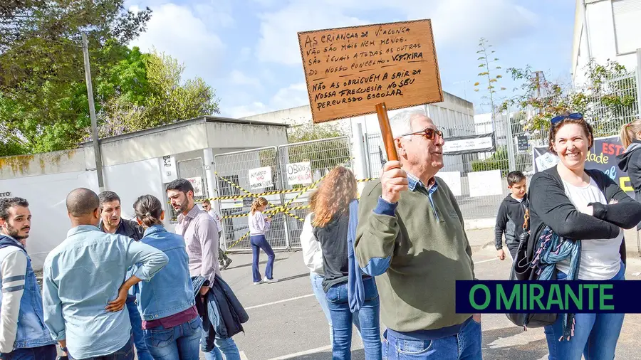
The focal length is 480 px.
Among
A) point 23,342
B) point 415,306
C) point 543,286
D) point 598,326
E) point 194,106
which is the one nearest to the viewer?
point 543,286

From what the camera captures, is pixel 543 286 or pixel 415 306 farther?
pixel 415 306

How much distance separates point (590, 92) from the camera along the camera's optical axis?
35.8ft

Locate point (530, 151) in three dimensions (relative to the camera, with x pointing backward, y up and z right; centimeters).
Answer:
(-1114, 67, 485)

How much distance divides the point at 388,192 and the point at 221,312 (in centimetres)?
250

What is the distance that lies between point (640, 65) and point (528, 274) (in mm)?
8448

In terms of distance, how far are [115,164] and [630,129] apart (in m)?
17.4

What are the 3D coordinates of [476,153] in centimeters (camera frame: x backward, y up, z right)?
(-1167, 65, 379)

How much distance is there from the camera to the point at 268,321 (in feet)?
21.3

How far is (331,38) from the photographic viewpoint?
2.31 m

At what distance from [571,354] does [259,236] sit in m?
7.48

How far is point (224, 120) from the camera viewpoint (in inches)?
651

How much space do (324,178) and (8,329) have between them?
2.45 m

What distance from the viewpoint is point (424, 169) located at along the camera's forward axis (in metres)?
2.38

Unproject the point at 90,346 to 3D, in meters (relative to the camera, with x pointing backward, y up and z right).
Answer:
(-3.02, -1.05, -1.44)

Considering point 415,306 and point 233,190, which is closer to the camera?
point 415,306

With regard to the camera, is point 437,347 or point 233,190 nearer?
point 437,347

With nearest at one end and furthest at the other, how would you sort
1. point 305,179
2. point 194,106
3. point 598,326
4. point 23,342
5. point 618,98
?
point 598,326 → point 23,342 → point 618,98 → point 305,179 → point 194,106

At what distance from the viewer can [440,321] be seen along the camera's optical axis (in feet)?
7.31

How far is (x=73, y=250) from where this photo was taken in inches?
119

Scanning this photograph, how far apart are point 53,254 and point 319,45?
2152mm

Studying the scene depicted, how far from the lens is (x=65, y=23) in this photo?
14.1m

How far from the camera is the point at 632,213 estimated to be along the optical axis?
2.54 m
